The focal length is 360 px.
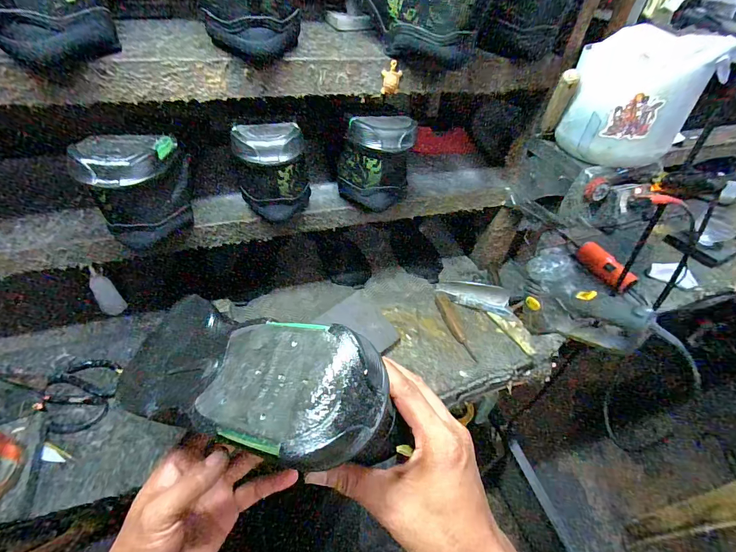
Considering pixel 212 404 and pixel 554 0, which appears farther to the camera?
pixel 554 0

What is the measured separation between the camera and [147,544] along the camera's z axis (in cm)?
25.9

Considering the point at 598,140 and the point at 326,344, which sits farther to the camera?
the point at 598,140

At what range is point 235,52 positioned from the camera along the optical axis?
1.217ft

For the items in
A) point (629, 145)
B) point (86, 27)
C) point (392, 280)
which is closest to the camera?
point (86, 27)

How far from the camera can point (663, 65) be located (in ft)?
1.379

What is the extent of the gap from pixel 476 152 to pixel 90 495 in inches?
28.27

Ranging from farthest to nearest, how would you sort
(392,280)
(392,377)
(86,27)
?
(392,280) → (86,27) → (392,377)

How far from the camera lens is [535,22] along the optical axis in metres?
0.488

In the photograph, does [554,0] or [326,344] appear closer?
[326,344]

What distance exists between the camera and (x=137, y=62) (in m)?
0.346

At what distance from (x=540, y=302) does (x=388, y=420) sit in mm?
474

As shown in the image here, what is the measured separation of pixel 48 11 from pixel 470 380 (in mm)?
634

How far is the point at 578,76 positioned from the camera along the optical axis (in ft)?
1.478

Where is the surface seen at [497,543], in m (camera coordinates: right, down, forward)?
(0.087, 0.180, 0.244)

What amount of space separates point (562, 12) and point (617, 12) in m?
0.069

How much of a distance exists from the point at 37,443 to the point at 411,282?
0.598 metres

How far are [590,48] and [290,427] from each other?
0.564m

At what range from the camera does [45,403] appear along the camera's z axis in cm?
49.8

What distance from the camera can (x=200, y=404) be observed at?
0.255 meters

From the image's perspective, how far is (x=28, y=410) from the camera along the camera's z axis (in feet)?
1.591

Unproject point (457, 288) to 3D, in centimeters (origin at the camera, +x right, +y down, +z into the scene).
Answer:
(17.5, 2.5, 70.2)

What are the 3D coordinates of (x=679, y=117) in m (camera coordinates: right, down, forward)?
(0.388, -0.198, 0.452)
